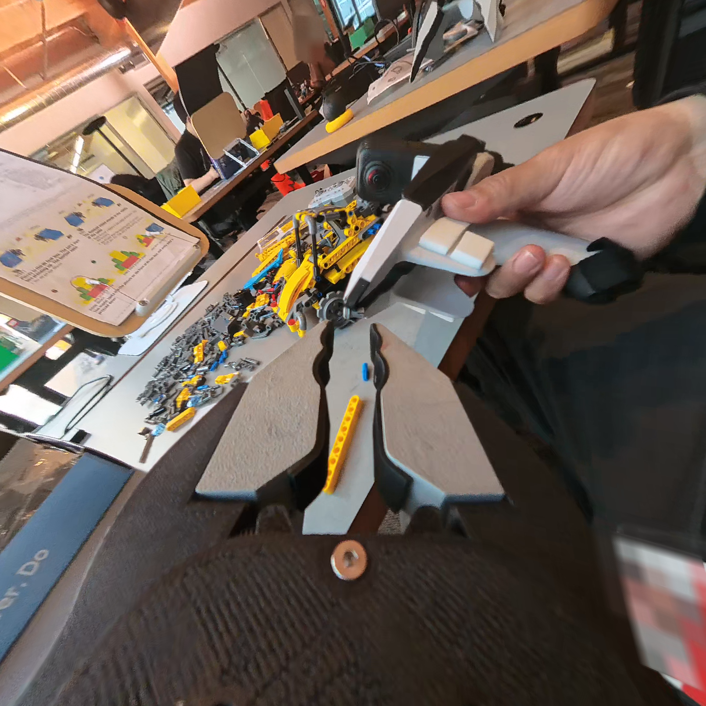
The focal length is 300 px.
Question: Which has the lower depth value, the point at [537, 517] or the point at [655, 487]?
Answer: point at [537, 517]

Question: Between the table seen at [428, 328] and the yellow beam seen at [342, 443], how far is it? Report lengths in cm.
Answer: 11.7

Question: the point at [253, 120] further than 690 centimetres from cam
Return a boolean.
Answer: False

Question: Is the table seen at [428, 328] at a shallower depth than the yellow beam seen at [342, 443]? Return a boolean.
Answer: False

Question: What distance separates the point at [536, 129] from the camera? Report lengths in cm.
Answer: 37.9

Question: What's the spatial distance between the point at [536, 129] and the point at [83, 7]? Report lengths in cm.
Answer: 769.6

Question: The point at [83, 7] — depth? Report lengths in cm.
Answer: 445.8

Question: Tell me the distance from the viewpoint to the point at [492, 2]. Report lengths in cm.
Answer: 42.3

